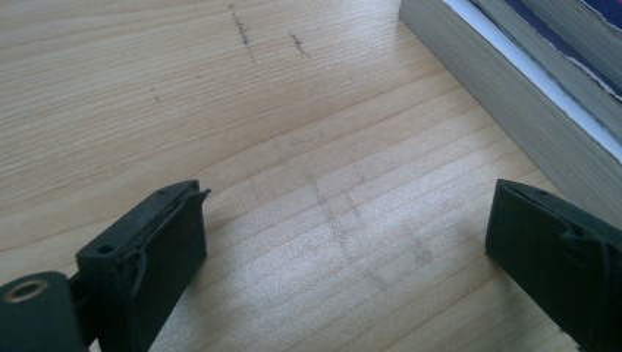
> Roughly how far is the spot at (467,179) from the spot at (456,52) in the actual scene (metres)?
Around 0.052m.
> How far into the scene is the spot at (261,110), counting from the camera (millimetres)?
Around 124mm.
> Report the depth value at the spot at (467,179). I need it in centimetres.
Around 11.0cm.
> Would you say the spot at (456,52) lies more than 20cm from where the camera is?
No.
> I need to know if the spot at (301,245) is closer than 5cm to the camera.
No.
